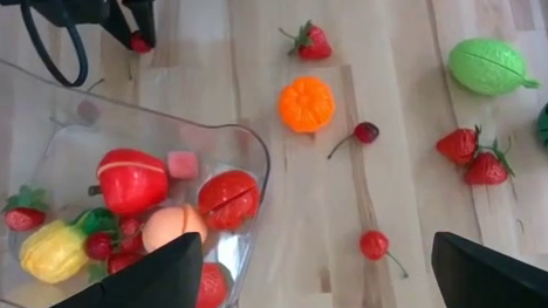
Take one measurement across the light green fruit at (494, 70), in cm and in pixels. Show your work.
Real size ~ 5.0 cm
Opposite edges: (494, 39), (494, 95)
Apparent size = 95 - 39 = 56 px
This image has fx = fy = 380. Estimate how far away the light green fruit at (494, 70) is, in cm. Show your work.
Depth = focal length * real size / apparent size = 380 * 5.0 / 56 = 33.9 cm
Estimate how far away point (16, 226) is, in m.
0.343
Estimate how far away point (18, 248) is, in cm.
36.3
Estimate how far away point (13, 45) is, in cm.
41.0
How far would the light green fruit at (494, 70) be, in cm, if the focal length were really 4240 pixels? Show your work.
Depth = focal length * real size / apparent size = 4240 * 5.0 / 56 = 378.6 cm
